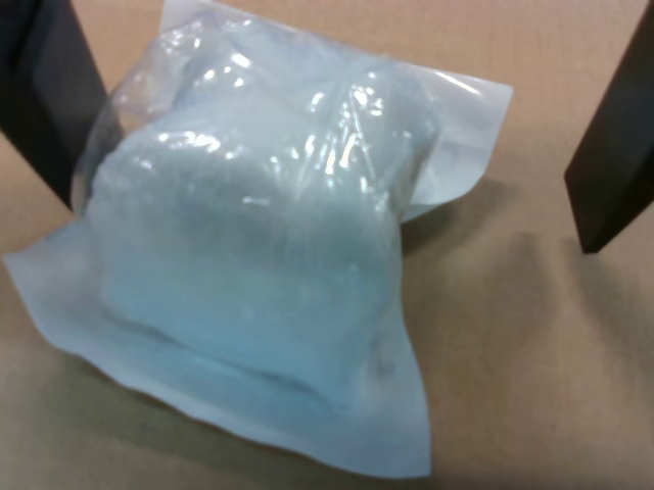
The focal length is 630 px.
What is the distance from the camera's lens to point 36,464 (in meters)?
0.094

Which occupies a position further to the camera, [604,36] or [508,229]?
[604,36]

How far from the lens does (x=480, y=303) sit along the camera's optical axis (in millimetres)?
116

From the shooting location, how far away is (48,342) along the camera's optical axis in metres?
0.107

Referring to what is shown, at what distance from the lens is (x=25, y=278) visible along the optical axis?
106 millimetres

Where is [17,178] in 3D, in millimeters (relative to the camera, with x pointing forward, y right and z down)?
(131, -64, -14)

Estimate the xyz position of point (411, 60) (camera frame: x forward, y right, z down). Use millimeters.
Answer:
(164, 21, -47)

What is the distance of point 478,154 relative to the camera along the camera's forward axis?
0.127m

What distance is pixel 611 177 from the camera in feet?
0.340

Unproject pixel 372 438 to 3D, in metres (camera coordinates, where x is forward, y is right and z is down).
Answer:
(0.096, 0.006, 0.030)

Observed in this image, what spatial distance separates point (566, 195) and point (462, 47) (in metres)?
0.056

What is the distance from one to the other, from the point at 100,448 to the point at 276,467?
0.027m

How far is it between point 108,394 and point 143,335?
1.3 centimetres

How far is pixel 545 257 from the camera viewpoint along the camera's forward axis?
0.124 m

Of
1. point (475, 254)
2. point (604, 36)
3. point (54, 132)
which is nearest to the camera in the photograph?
point (54, 132)

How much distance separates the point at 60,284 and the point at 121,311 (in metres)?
0.012

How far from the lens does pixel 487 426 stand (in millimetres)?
101

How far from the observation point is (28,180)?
0.131m

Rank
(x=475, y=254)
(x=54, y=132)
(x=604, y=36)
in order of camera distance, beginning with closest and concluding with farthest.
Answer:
(x=54, y=132), (x=475, y=254), (x=604, y=36)

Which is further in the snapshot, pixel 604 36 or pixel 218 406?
pixel 604 36

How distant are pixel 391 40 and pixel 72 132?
0.098 m

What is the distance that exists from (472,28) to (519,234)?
2.95 inches
